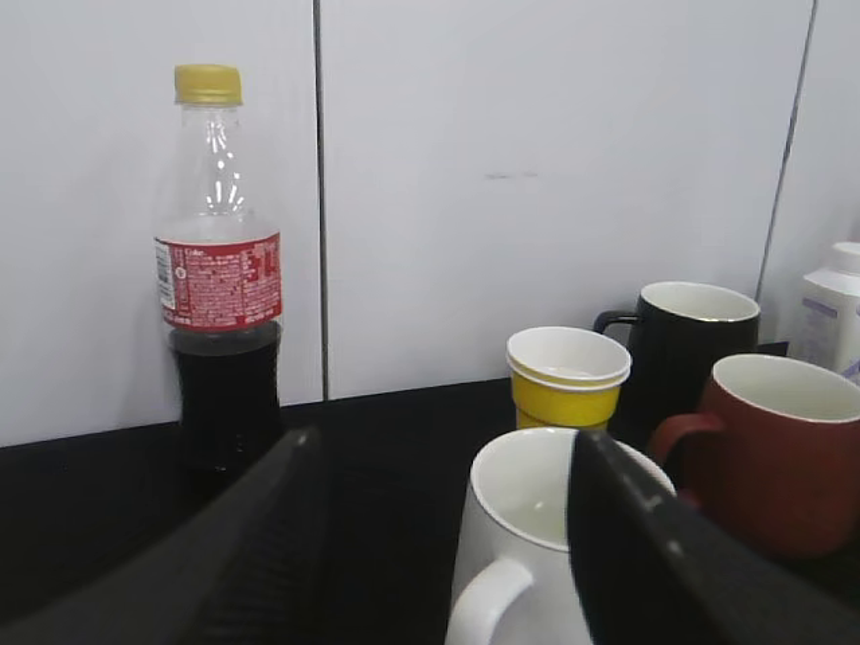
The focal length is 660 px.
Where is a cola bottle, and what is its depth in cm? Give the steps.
Position in the image: (217, 247)
Opposite edges: (210, 65), (225, 472)
Apparent size = √((225 - 210)² + (472 - 65)²) = 407 px
Physical size ≈ 21.1 cm
Distance from the camera = focal length × physical size / apparent size = 660 × 21.1 / 407 = 34.2 cm
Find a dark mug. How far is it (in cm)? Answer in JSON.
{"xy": [688, 323], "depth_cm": 44.2}
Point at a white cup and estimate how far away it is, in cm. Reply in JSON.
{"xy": [515, 597], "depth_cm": 22.5}
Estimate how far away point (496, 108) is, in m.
0.46
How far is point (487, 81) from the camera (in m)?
0.46
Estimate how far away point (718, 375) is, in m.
0.37
